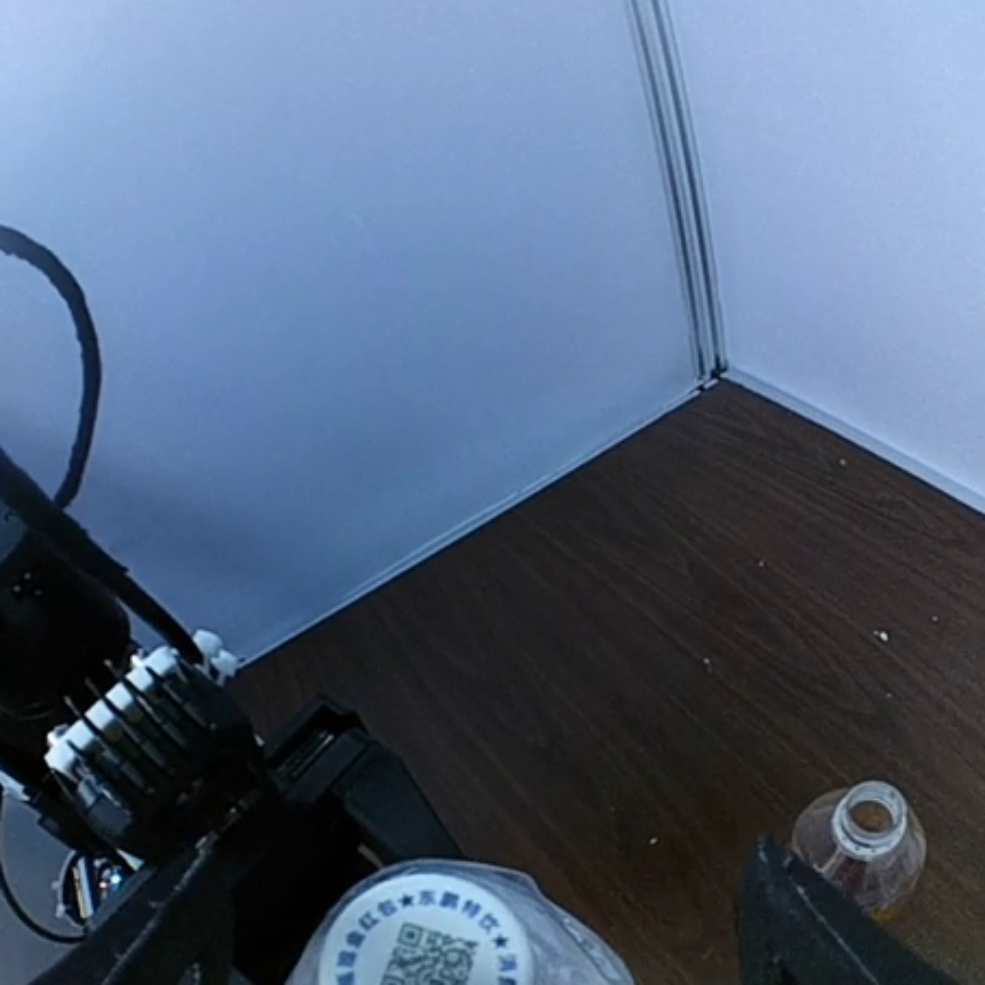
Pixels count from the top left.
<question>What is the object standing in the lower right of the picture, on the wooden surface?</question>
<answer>It is a clear, open bottle without a cap.</answer>
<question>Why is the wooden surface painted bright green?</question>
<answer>The wooden surface is not bright green; it is dark brown.</answer>
<question>How far should I advance the hand so its fingertips are level with the point @ x=853, y=845? Answer in inches.</question>
<answer>approximately 4.3 inches</answer>
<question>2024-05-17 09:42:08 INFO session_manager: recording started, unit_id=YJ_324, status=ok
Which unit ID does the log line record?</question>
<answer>The log line records the unit ID YJ_324.</answer>
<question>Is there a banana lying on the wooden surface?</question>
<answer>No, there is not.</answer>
<question>left or right of the jaws: the point @ x=853, y=845</question>
<answer>right</answer>
